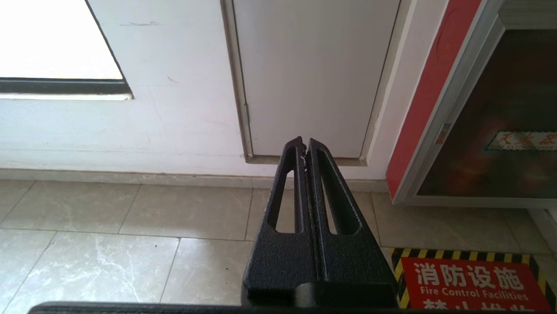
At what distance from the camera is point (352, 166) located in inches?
51.94

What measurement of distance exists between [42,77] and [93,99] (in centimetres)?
25.0

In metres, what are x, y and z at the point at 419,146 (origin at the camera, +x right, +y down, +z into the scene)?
(0.481, -0.036, 0.967)

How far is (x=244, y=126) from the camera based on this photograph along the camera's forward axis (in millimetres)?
1229

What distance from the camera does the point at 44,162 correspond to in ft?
4.785

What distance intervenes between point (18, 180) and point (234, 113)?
134.5 centimetres

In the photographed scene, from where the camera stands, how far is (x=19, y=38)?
1.069 m

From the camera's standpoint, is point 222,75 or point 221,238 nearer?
point 222,75

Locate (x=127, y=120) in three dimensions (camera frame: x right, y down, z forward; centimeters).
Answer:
(-64.1, -15.6, 121.2)

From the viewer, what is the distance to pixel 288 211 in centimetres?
138.5

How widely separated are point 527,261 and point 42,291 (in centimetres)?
198.9

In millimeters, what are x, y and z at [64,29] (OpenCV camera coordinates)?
(-770, -458, 1029)

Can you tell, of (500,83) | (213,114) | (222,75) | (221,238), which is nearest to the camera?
(500,83)

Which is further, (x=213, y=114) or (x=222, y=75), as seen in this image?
(x=213, y=114)

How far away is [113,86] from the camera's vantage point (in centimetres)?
115.1

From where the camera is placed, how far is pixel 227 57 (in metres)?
0.982

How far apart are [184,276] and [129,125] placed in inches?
26.91

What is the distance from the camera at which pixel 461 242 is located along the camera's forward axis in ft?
4.026

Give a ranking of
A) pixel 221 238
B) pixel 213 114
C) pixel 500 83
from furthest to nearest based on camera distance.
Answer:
pixel 221 238, pixel 213 114, pixel 500 83

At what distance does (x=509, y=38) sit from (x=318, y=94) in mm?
578

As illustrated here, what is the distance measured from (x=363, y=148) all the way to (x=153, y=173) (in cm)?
104.0

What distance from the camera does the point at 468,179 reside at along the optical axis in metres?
1.073

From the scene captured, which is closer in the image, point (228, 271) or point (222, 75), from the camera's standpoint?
point (222, 75)
